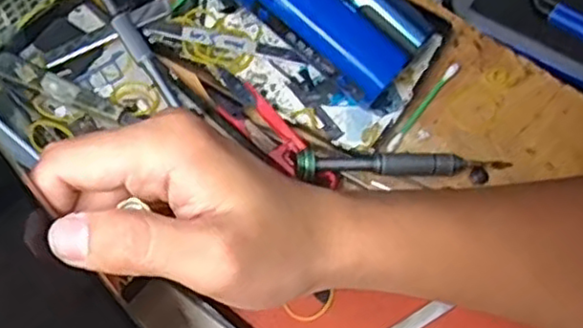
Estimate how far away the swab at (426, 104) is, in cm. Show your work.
Endpoints: (457, 62), (386, 150)
Real size: about 6.8 cm
Apparent size = sqrt((457 - 386)^2 + (150 - 62)^2) = 113 px
Focal length: about 670 px
Depth = focal length * real size / apparent size = 670 * 6.8 / 113 = 40.3 cm
